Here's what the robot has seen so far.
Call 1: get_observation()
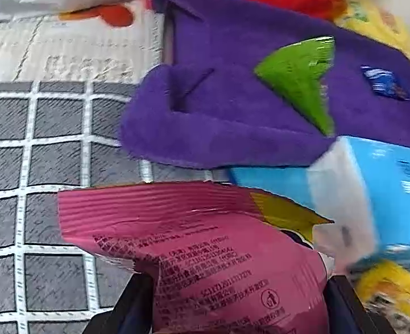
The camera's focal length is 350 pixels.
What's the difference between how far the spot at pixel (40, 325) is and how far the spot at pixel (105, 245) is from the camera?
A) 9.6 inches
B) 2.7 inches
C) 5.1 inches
B) 2.7 inches
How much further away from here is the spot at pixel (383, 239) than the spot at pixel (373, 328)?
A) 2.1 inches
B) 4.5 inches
B) 4.5 inches
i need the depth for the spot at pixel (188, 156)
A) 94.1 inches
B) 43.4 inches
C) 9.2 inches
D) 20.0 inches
C) 9.2 inches
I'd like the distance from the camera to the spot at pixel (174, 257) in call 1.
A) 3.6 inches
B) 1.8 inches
A) 3.6 inches
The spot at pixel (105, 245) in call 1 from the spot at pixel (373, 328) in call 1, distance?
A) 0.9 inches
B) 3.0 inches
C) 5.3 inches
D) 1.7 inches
B) 3.0 inches
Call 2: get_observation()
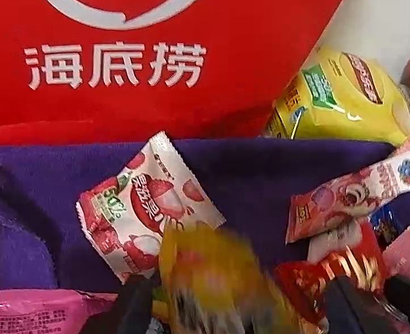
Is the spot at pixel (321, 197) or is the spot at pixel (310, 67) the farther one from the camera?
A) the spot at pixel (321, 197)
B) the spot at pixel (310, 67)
B) the spot at pixel (310, 67)
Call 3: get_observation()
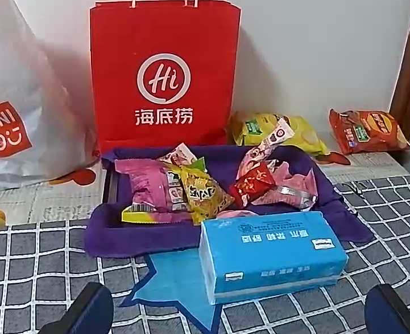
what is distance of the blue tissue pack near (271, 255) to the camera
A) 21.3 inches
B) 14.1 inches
B) 14.1 inches
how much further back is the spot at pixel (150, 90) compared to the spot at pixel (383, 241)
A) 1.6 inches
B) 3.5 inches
B) 3.5 inches
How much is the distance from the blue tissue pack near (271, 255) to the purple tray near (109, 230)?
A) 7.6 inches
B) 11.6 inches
A) 7.6 inches
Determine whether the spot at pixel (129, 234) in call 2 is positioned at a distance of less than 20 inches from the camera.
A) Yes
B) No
A) Yes
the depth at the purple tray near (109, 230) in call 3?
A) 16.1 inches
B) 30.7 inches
A) 16.1 inches
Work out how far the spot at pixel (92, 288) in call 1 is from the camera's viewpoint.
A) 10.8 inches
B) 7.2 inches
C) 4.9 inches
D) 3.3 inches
B) 7.2 inches
